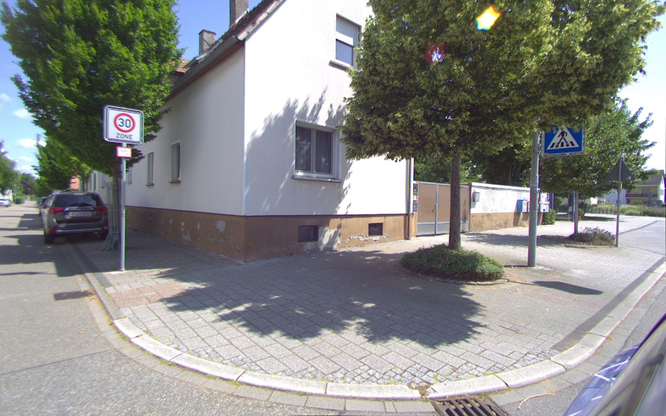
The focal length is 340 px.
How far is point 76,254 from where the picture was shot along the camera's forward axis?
903 cm

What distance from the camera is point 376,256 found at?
8.15m

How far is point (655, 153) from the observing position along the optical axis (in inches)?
1122

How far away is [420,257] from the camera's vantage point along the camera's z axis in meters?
6.81

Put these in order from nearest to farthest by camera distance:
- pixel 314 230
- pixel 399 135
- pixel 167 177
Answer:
pixel 399 135, pixel 314 230, pixel 167 177

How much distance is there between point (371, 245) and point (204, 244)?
4.54m

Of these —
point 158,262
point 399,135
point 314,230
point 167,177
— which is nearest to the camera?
point 399,135

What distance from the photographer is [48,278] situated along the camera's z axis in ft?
20.8

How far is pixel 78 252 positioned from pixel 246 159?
568 centimetres

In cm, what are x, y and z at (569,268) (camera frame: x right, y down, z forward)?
(545, 139, 778)

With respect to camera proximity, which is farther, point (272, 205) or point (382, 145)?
point (272, 205)

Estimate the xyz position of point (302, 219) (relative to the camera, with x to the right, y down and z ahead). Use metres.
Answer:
(-0.63, 0.37, 8.39)

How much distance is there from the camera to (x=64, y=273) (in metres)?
6.82

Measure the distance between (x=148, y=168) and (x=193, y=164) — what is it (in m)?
5.33

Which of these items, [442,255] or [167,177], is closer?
[442,255]

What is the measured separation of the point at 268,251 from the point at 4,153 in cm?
4186

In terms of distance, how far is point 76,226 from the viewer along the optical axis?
11.0m

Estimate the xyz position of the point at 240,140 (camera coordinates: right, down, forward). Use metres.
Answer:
(-1.91, -1.33, 7.51)

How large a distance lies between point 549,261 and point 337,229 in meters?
5.14

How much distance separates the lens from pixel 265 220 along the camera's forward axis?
7.71m

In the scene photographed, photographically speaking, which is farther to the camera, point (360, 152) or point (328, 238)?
point (328, 238)

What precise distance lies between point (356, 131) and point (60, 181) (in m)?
31.4

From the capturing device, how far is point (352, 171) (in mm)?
9491
